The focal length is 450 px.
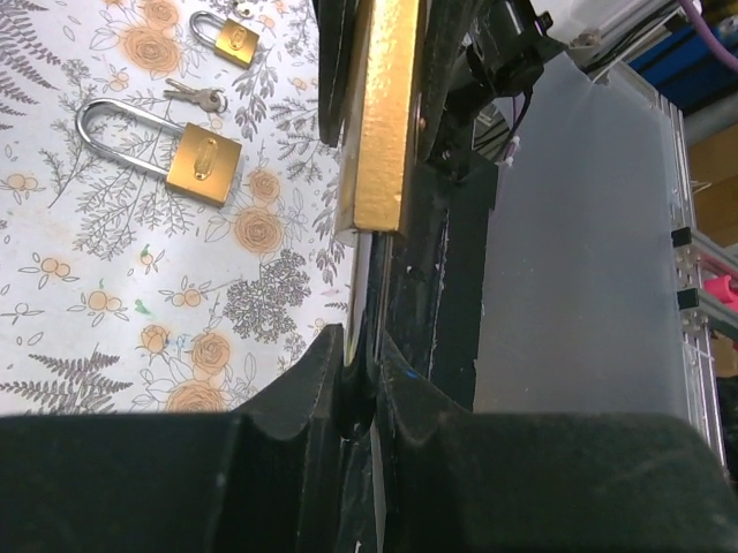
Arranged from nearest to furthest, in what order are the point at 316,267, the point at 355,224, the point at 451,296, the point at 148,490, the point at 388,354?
the point at 148,490
the point at 355,224
the point at 388,354
the point at 316,267
the point at 451,296

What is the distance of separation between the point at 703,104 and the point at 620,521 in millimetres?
2844

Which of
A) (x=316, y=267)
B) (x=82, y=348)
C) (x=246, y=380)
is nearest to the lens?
(x=82, y=348)

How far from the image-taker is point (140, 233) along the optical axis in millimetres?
324

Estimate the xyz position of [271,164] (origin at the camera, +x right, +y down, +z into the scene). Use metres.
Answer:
(-0.077, -0.101, 0.392)

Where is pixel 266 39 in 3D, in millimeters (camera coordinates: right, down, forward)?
(-88, -229, 426)

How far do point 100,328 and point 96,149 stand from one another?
5.06 inches

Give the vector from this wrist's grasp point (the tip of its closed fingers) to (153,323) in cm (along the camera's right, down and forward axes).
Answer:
(-14.2, 1.2, 16.4)

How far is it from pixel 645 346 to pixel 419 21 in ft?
2.107

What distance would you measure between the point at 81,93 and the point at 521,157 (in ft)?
1.571

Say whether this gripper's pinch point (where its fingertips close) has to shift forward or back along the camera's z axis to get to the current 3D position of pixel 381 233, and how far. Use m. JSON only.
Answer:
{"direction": "back", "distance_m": 0.057}

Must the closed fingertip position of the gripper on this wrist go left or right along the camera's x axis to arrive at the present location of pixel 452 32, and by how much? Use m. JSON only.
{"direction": "right", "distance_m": 0.023}

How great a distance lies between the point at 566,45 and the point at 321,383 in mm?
456

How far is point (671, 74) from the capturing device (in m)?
2.154

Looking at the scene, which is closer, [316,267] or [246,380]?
[246,380]

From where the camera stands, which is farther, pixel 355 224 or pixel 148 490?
pixel 355 224

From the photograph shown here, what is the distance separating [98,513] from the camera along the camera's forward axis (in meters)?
0.030

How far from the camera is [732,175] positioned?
1791 millimetres

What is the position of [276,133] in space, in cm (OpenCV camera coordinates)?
(-7.5, -13.2, 40.3)

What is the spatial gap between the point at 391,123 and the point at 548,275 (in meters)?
0.499

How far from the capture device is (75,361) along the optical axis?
11.21 inches

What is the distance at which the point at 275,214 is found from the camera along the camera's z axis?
14.99 inches

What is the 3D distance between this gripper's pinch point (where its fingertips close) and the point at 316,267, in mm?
242

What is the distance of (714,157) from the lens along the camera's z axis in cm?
189.9

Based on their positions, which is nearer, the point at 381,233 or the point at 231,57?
the point at 381,233

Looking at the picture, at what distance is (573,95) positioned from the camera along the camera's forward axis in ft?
2.231

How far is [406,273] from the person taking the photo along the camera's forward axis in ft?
1.427
